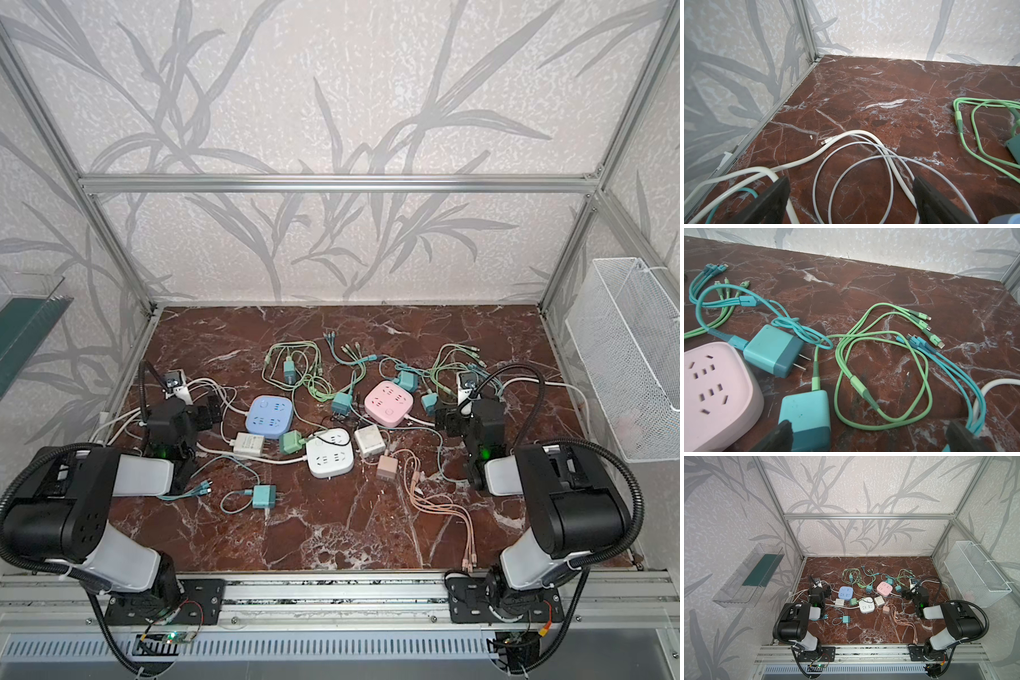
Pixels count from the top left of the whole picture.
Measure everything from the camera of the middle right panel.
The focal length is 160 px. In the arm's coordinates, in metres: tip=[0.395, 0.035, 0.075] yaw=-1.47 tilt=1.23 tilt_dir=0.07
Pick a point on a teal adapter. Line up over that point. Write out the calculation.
Teal adapter: at (805, 414)
Spot straight below the gripper: (860, 450)
Error right in the image ≈ -0.049 m
Error up in the image ≈ 0.020 m
Image right, in the arm's axes = (cos(yaw), sin(yaw)) = (cos(-1.47), sin(-1.47)) = (0.101, -0.995)
Image up, in the arm's axes = (-sin(yaw), cos(yaw)) = (0.995, 0.101)
Move = error right × image right + error up × image up = -0.049 × (0.101, -0.995) + 0.020 × (0.995, 0.101) = (0.015, 0.051) m
New position = tip + move = (0.395, 0.035) + (0.015, 0.051) = (0.410, 0.086) m
Distance to move = √(0.015² + 0.051²) = 0.053 m
Already lined up (within 0.02 m)? 0.053 ≥ 0.02, so no
